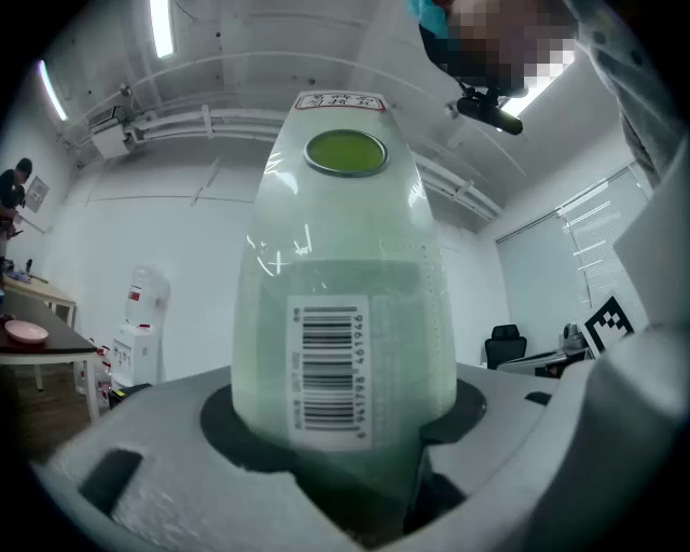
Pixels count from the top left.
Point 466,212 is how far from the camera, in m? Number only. 2.521
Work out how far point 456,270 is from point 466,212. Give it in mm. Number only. 1449
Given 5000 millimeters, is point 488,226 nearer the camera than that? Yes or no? Yes
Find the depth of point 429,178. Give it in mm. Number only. 1667
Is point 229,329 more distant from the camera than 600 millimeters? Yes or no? Yes
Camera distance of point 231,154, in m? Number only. 1.486
